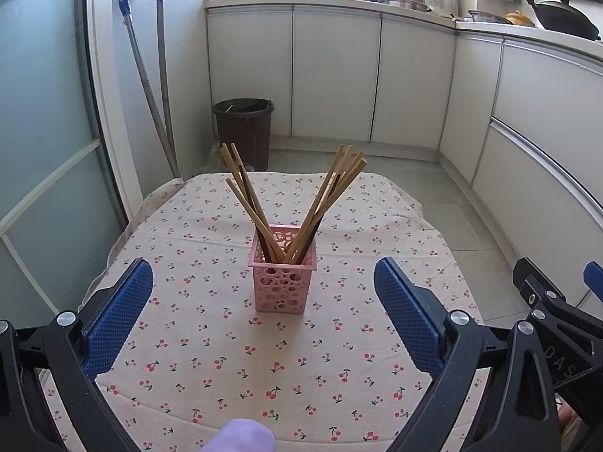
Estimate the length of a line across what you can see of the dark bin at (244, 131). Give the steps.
True size ≈ 22.2 cm
Edge pixels: (217, 130), (269, 135)
Apparent size = √((269 - 217)² + (135 - 130)²) = 52 px
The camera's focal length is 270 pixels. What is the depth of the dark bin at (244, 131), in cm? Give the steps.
Distance = focal length × true size / apparent size = 270 × 22.2 / 52 = 115.3 cm
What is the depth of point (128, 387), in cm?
23.4
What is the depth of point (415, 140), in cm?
125.9
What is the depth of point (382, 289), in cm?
9.9
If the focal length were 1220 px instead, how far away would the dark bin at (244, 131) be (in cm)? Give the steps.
Distance = focal length × true size / apparent size = 1220 × 22.2 / 52 = 520.8 cm
